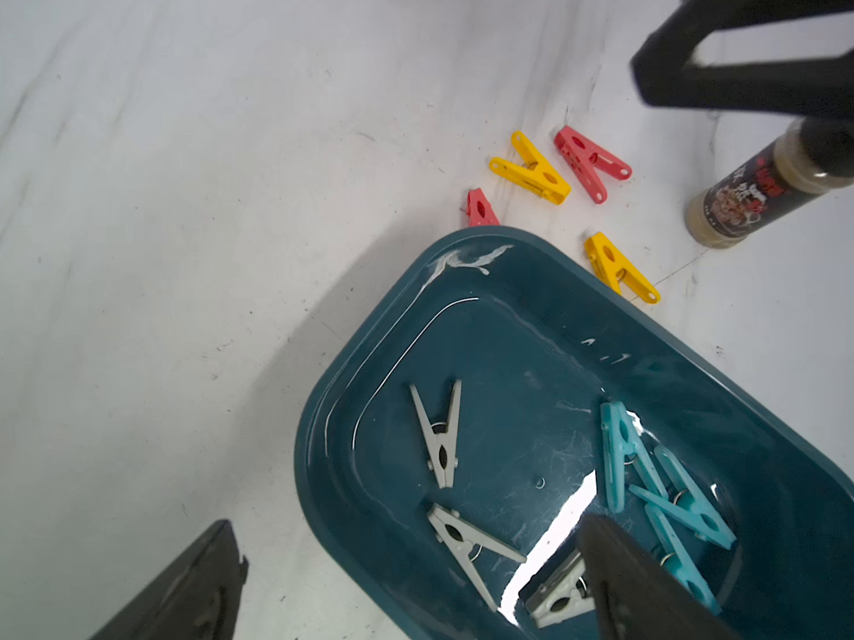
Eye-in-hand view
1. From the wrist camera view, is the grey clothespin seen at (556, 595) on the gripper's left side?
Nope
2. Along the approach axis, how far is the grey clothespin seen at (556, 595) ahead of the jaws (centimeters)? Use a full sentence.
Counting only the direction the gripper points, the grey clothespin seen at (556, 595) is ahead of the jaw tips by 5.5 centimeters.
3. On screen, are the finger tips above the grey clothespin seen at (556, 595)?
Yep.
